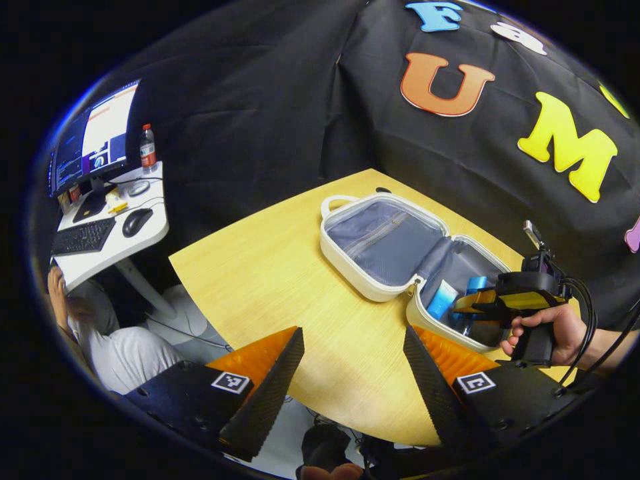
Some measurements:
Operator: What's the distance from my viewpoint to the spot at column 179, row 219, in millimetres? Number only.
Robot: 720
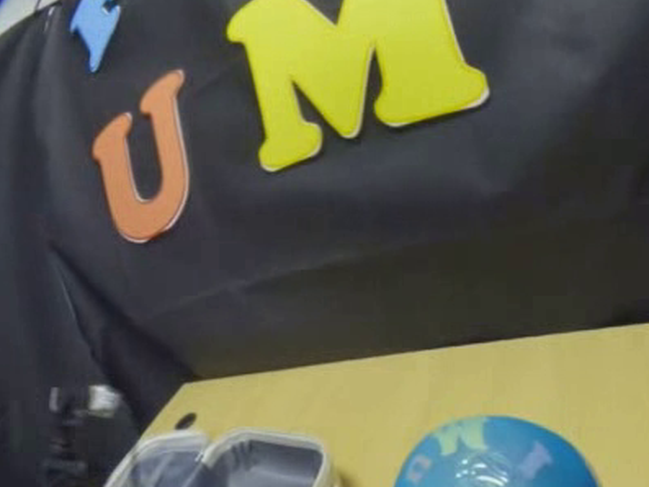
Operator: What's the distance from my viewpoint to the spot at column 469, row 224, in millimetres? Number only.
Robot: 726
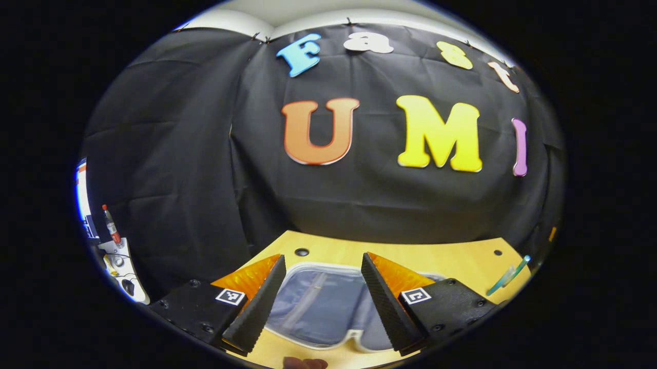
Operator: What's the distance from my viewpoint to the spot at column 207, row 261, in millimetres? Number only.
Robot: 510
